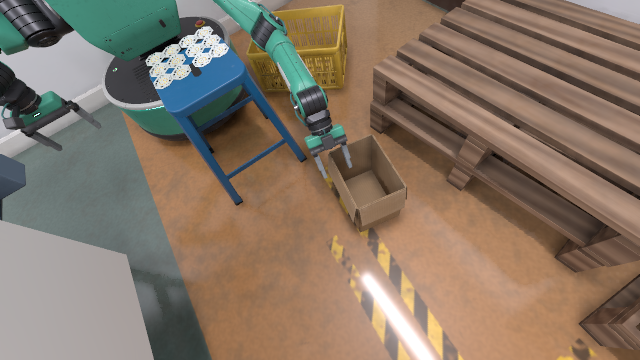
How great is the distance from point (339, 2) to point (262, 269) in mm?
1548

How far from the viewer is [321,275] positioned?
34.43 inches

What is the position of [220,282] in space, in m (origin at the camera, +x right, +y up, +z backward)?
(-0.344, -0.354, -0.919)

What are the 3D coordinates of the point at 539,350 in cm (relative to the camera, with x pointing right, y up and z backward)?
(57.4, -44.6, -69.6)

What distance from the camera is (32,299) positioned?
0.354 m

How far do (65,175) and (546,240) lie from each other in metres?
1.991

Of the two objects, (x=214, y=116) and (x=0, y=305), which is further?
(x=214, y=116)

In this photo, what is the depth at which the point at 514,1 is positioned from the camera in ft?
3.014

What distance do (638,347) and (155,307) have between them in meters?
1.306

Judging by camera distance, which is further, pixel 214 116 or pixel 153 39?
pixel 214 116

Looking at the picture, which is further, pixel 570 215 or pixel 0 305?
pixel 570 215

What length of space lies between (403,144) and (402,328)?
64.4cm

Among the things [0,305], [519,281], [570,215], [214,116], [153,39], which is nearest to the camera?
[0,305]

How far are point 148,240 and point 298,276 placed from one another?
0.627 metres

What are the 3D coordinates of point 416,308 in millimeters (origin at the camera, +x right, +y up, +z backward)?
(285, -380, -786)

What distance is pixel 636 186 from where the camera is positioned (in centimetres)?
57.7

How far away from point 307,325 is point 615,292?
0.860 m

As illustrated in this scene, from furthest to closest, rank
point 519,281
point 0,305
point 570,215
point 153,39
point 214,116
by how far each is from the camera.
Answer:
point 214,116, point 153,39, point 519,281, point 570,215, point 0,305

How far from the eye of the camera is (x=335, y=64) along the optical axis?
3.684 feet

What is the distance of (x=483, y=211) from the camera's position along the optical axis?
884 millimetres

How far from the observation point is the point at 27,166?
136.3cm

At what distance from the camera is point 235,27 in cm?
159.6

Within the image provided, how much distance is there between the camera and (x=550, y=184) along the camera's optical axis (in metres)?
0.618
